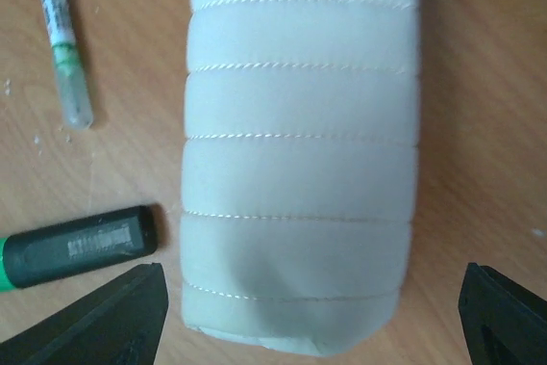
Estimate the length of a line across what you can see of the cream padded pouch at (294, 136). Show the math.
True span ≈ 8.1 cm
Edge pixels: (185, 134), (417, 140)
Span in the image = √((417 − 185)² + (140 − 134)²) = 232 px
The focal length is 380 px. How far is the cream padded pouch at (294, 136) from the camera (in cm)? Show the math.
Depth = focal length × true span / span in the image = 380 × 8.1 / 232 = 13.3 cm
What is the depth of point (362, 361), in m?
0.162
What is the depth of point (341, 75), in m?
0.126
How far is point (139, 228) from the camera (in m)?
0.174
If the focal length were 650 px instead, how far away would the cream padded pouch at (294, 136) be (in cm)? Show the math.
Depth = focal length × true span / span in the image = 650 × 8.1 / 232 = 22.7 cm
